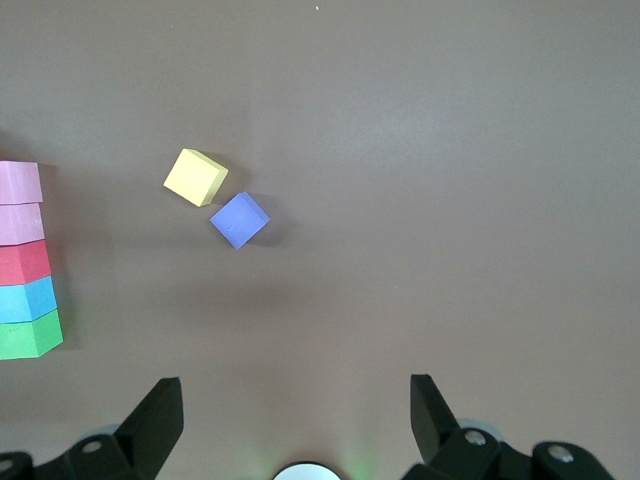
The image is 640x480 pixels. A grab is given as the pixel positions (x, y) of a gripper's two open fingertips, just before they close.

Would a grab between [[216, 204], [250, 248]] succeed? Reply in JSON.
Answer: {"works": true}

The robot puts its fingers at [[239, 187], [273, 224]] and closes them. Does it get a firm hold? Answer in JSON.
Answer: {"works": true}

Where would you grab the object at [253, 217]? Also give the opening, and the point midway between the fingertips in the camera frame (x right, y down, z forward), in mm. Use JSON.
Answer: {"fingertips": [[225, 199], [260, 237]], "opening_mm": 79, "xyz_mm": [-122, -36, 599]}

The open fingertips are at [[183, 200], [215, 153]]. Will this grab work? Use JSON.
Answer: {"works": true}

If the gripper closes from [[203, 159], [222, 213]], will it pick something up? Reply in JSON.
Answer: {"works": false, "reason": "finger_hits_object"}

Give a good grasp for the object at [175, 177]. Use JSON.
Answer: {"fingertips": [[192, 147], [204, 206]]}

